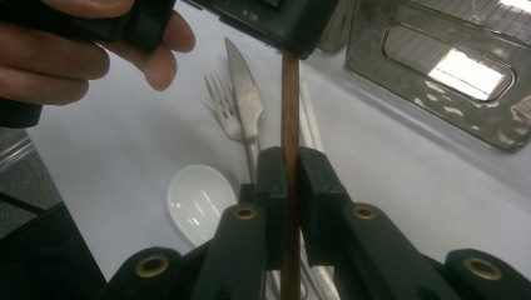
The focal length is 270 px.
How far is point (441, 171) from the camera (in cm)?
19.3
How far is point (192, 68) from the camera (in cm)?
27.5
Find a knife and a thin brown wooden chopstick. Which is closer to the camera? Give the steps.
Knife: at (249, 105), depth ≈ 22.0 cm
Thin brown wooden chopstick: at (289, 280), depth ≈ 8.4 cm
Depths: 8.4 < 22.0
Answer: thin brown wooden chopstick
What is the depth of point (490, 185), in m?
0.185
